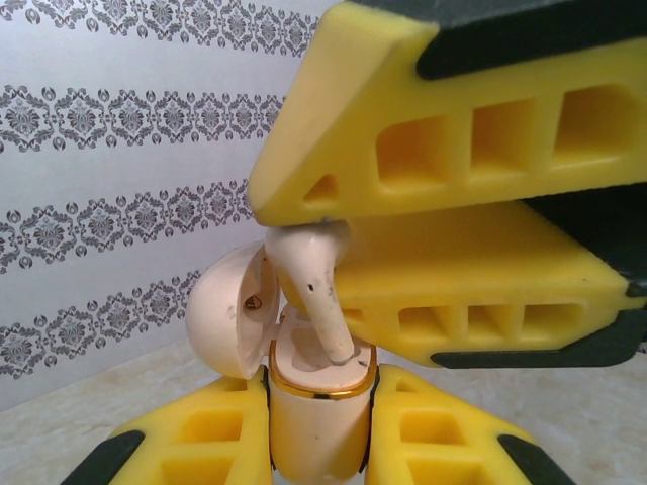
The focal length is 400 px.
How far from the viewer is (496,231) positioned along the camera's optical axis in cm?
8.0

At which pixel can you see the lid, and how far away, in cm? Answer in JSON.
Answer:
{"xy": [228, 314], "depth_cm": 7.7}

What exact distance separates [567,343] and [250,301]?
0.215 feet

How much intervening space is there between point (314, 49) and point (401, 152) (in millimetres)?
25

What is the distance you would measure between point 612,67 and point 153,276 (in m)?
0.608

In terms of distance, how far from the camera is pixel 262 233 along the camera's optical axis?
0.713 m

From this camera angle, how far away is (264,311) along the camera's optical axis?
0.092 m

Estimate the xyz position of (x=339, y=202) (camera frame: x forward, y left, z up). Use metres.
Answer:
(0.062, -0.003, 0.007)

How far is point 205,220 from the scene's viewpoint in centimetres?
62.8

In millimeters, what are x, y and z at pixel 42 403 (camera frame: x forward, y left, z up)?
(487, 339, -196)

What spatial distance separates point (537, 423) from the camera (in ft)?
1.426

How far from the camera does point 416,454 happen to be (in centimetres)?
6.3

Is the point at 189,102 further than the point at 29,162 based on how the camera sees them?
Yes

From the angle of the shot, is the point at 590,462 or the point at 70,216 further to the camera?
the point at 70,216

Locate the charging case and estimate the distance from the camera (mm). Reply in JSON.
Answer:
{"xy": [315, 435], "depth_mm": 80}

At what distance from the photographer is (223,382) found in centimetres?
8.5

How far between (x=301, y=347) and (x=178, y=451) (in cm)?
3.1

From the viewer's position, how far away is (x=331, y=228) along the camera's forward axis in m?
0.069

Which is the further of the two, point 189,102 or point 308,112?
point 189,102
